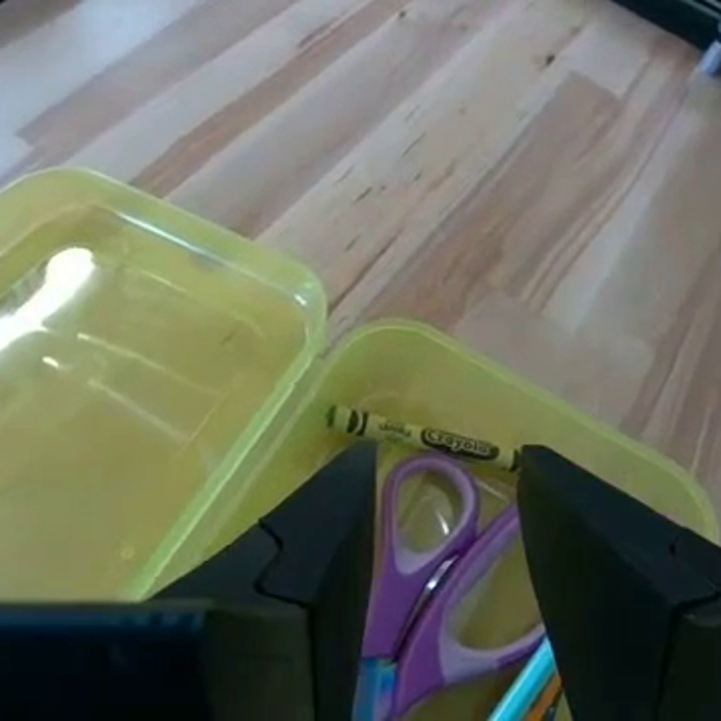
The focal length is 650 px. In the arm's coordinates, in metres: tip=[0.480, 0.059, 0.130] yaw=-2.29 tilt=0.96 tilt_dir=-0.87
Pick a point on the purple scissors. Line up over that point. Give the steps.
Purple scissors: at (419, 661)
Going straight down, the gripper lands at: (356, 631)
Offset right in the picture ≈ 0.017 m
Offset up in the picture ≈ -0.010 m
Picture right, in the arm's axes = (cos(yaw), sin(yaw)) = (cos(-2.29), sin(-2.29)) = (-0.659, -0.752)
Picture up, in the arm's axes = (-sin(yaw), cos(yaw)) = (0.752, -0.659)
Move = offset right × picture right + offset up × picture up = 0.017 × (-0.659, -0.752) + (-0.010) × (0.752, -0.659) = (-0.019, -0.006) m
Goal = tip + move = (0.480, 0.059) + (-0.019, -0.006) = (0.461, 0.053) m
Length of the move = √((-0.019)² + (-0.006)²) = 0.01992 m
Lined up before moving (within 0.02 m)? 0.01992 < 0.02, so yes
